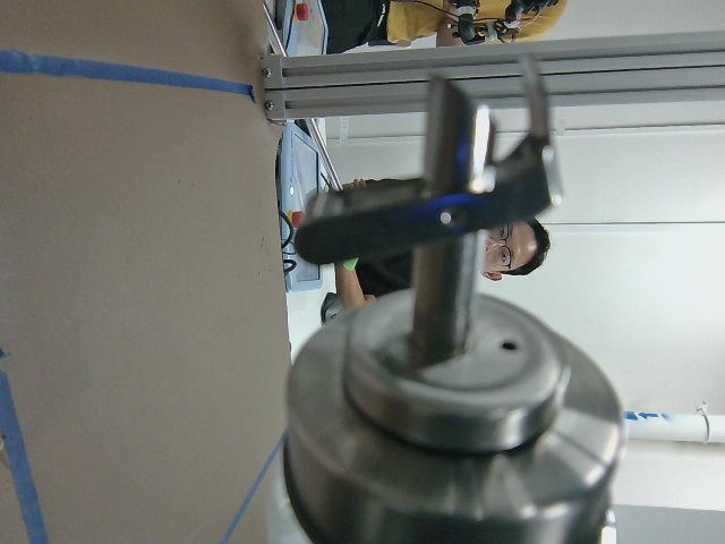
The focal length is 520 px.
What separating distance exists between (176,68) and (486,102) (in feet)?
0.94

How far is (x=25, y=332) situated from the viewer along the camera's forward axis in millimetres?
254

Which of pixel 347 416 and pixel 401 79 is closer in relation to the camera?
pixel 347 416

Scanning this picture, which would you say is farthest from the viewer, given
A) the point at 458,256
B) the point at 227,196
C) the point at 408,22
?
the point at 408,22

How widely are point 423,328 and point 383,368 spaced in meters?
0.02

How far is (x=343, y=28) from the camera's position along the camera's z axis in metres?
1.36

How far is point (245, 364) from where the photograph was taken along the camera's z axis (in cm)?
52.2

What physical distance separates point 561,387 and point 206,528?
40.7 centimetres

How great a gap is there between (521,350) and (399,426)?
40mm

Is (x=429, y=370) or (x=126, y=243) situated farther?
(x=126, y=243)

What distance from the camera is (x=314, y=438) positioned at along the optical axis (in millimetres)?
130

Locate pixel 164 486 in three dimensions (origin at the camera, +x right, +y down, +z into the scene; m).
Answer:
(-0.143, 0.156, 0.377)

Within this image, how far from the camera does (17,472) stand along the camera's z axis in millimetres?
249

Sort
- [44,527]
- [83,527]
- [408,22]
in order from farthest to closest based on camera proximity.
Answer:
[408,22] → [83,527] → [44,527]

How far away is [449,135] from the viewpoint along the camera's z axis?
0.12m

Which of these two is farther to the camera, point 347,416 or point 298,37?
point 298,37

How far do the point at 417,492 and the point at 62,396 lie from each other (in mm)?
238

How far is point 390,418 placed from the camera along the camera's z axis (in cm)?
12.8

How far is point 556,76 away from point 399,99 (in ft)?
0.50

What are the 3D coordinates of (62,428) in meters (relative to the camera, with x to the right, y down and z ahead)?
(-0.161, 0.085, 0.279)

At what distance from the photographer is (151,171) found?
35.9cm

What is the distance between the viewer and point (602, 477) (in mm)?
121

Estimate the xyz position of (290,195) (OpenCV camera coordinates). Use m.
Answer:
(-0.124, -0.126, 0.882)
